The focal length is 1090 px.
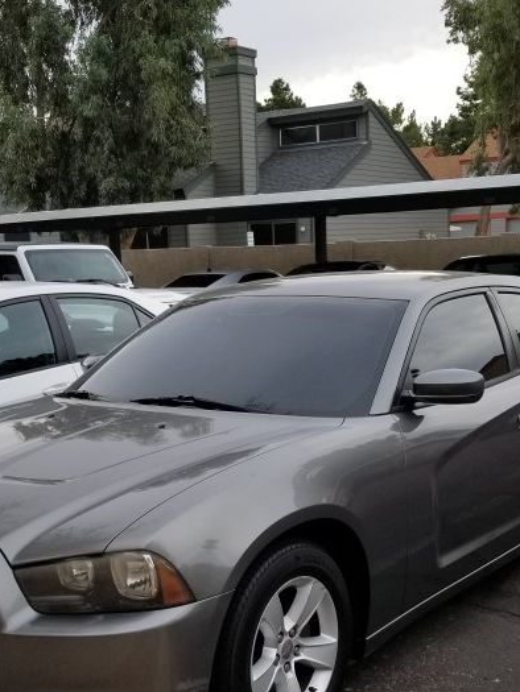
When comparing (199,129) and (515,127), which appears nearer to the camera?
(199,129)

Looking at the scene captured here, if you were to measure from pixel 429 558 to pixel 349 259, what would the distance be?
22403 millimetres

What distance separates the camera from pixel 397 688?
13.9ft

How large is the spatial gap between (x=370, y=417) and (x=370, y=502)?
40cm

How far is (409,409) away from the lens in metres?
4.39

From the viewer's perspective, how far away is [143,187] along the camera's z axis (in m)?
28.0

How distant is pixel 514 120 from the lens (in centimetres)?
3354

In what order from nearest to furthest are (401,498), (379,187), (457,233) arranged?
1. (401,498)
2. (379,187)
3. (457,233)

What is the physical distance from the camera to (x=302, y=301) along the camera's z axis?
4.99 m

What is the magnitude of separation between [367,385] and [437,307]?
27.7 inches

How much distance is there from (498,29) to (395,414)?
30.3 meters

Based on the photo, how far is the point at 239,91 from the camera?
30424mm

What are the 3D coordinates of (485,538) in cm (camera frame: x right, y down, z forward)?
(99, 85, 476)

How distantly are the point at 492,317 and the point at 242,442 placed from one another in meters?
1.89

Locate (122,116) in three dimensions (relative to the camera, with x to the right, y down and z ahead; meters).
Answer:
(-3.43, -5.68, 27.74)

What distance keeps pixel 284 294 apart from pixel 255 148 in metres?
26.3

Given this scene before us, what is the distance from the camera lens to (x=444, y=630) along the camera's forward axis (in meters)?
4.87

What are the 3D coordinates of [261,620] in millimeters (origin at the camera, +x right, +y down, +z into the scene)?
(6, 890, 3491)

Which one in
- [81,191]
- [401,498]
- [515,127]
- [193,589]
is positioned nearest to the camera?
[193,589]

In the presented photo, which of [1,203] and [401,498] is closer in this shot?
[401,498]

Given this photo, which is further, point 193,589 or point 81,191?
point 81,191

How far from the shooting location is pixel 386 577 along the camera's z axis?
13.4 ft

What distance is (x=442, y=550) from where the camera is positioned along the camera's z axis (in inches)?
175
